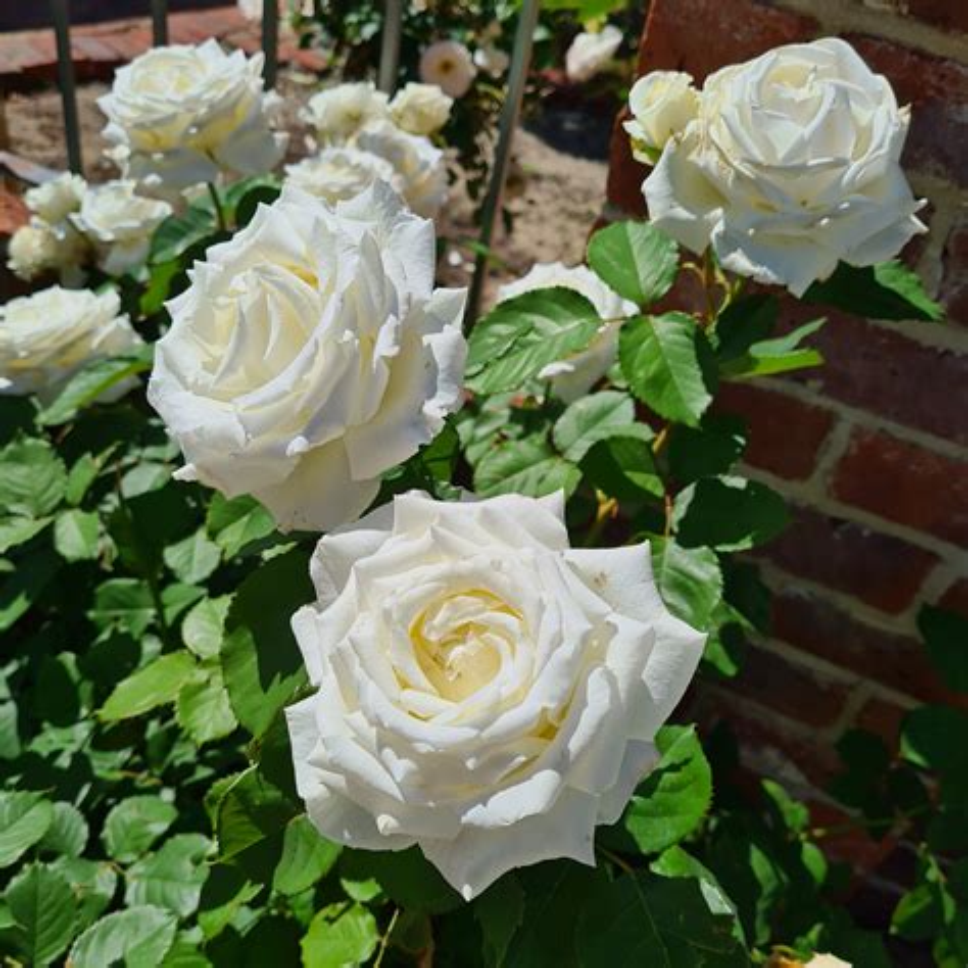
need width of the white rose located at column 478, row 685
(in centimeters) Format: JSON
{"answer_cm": 10.9}

